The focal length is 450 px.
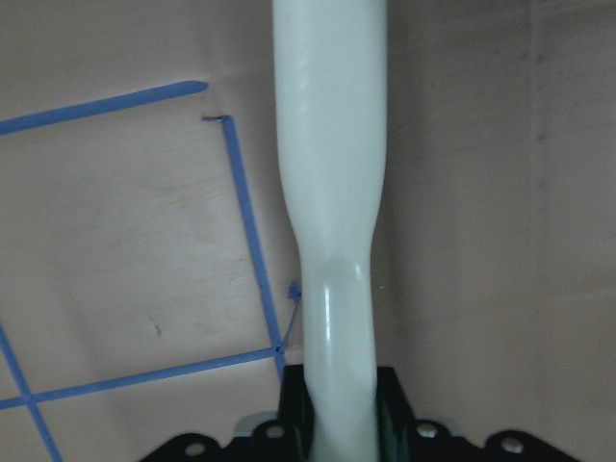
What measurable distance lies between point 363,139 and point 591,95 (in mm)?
298

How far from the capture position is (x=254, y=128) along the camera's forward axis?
35.3 cm

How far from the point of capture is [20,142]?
1.147ft

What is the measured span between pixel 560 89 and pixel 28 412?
1.814 feet

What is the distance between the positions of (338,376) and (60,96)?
31.8 cm

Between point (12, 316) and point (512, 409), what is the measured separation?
0.48 m

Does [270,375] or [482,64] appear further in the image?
[270,375]

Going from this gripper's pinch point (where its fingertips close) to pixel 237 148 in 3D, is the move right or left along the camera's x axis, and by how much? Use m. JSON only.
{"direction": "left", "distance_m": 0.071}

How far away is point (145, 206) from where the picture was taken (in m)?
0.37

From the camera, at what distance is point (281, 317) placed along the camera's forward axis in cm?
40.5

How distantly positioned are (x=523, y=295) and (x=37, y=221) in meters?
0.43

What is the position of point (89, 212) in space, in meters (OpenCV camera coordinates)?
(-0.183, -0.017, 0.369)

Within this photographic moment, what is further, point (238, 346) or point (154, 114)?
point (238, 346)

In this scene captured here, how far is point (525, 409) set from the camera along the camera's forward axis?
1.458ft

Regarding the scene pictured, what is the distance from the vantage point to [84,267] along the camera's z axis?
0.38 metres

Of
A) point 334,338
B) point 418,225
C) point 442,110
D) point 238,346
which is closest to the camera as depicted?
point 334,338

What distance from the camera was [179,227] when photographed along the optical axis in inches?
14.79

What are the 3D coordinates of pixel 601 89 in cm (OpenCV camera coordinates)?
(23.0, -11.4, 35.1)

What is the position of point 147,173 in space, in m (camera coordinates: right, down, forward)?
(-0.131, -0.048, 0.361)

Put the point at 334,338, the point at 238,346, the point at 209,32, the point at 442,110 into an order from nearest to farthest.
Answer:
the point at 334,338 → the point at 209,32 → the point at 442,110 → the point at 238,346

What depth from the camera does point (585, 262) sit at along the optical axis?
0.40 meters

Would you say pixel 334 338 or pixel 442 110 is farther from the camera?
pixel 442 110

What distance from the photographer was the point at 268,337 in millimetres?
411

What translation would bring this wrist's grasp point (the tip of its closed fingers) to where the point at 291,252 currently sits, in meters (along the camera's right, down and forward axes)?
(-0.029, -0.040, 0.226)

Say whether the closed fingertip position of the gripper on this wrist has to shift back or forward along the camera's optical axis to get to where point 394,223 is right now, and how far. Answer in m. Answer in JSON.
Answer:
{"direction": "forward", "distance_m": 0.220}

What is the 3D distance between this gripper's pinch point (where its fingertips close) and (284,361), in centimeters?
26.9

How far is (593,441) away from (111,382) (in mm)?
488
